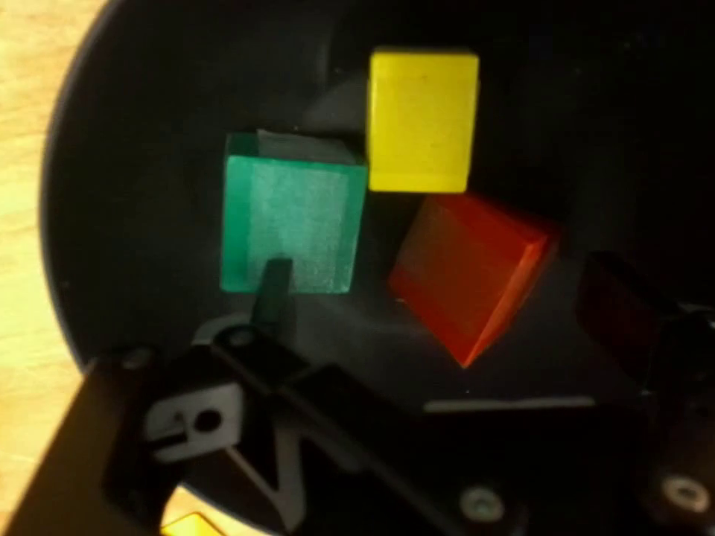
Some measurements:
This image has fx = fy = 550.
Q1. please estimate depth for the black bowl at pixel 674,112
Round it.
A1. 15 cm.

Q2. Find a yellow block. Give the pixel, then the depth in cm.
A2. 422,123, 14 cm

Q3. Find the depth of the red block at pixel 466,275. Round it.
A3. 16 cm.

Q4. What's the camera depth reading for the green block? Round it.
A4. 15 cm.

